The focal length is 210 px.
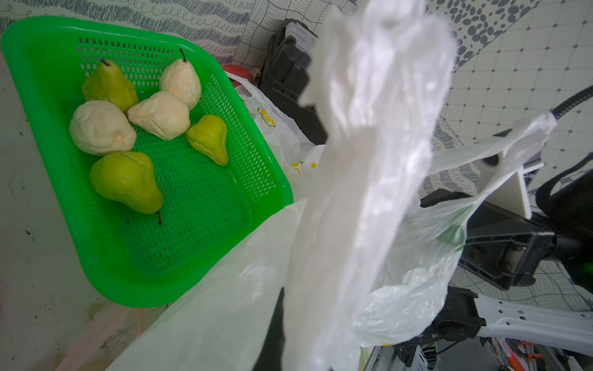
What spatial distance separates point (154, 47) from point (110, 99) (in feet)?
0.36

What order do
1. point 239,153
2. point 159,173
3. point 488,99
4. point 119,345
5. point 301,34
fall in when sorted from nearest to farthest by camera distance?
point 119,345 → point 159,173 → point 239,153 → point 301,34 → point 488,99

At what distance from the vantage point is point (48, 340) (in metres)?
0.21

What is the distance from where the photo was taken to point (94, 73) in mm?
294

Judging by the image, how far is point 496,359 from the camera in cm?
63.7

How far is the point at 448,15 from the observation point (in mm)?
562

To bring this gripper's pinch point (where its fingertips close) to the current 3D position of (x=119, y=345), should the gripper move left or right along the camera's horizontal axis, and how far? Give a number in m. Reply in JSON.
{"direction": "left", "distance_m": 0.197}

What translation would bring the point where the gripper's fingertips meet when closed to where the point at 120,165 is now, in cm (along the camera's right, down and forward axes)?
(-21.2, -6.8, 16.1)

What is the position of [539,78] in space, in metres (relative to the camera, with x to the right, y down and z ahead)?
(0.576, -0.221, 0.483)

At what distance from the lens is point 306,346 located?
0.06 m

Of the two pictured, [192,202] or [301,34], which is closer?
[192,202]

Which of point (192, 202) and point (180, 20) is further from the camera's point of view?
point (180, 20)

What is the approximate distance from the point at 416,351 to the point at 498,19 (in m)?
0.76

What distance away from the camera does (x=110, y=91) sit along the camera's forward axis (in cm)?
29.9

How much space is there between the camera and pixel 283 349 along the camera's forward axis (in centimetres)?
6.2

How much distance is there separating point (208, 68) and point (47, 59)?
212mm

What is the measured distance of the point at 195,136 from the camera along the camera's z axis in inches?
14.10

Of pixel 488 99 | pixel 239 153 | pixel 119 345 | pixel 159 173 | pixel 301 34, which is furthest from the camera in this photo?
pixel 488 99

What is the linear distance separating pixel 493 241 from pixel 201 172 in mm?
410

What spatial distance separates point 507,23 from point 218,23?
683 millimetres

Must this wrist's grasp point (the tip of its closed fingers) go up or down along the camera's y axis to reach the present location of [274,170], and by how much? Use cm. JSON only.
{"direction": "up", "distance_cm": 6.6}

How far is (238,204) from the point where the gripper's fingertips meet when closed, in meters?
0.32

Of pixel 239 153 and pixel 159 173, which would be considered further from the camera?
pixel 239 153

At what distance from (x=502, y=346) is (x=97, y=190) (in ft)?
3.71

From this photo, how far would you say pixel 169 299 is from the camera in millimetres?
206

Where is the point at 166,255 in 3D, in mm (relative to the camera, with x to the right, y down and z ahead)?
(-181, 101, 299)

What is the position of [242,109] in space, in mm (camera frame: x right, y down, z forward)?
(-92, -123, 387)
